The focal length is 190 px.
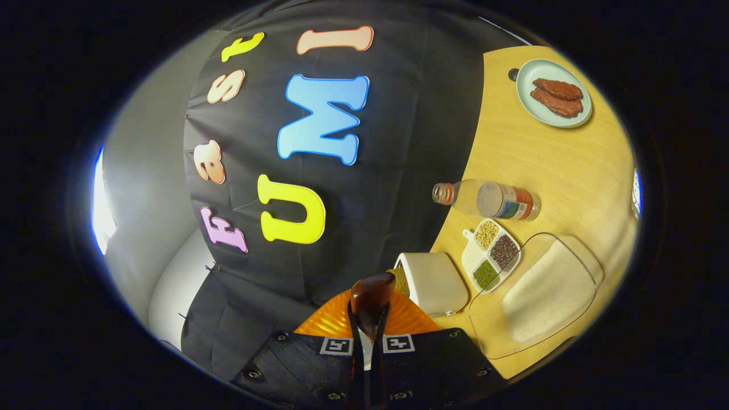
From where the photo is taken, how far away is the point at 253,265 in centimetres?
81.2

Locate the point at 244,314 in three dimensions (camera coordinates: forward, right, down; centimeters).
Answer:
(82.8, -82.5, 81.4)

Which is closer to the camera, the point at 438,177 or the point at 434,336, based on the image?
the point at 434,336

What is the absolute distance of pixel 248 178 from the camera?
64.4 centimetres

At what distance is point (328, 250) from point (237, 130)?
0.714 metres

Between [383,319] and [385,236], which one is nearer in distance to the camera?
[383,319]

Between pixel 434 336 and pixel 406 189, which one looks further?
pixel 406 189

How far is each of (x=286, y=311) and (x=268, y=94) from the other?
48.80 inches

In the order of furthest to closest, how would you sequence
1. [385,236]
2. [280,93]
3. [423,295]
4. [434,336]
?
[385,236], [280,93], [423,295], [434,336]

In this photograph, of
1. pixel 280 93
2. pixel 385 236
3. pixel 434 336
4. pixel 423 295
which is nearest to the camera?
pixel 434 336

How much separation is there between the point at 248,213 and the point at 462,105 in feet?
3.247

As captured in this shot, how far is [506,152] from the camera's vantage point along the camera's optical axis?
309mm

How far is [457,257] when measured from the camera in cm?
47.8

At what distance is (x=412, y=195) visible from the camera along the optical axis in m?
0.629

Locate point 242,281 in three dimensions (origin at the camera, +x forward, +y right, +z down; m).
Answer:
(0.811, -0.722, 0.486)

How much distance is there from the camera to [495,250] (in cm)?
31.7

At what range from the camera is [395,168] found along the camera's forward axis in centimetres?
58.9

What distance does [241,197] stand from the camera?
2.257 feet

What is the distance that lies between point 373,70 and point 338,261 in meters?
0.867

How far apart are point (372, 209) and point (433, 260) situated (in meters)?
0.305

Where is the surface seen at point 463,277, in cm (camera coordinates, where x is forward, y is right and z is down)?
(42.0, 27.2, 21.5)

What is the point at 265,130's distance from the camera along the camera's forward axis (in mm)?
547

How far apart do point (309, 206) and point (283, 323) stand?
0.914 metres
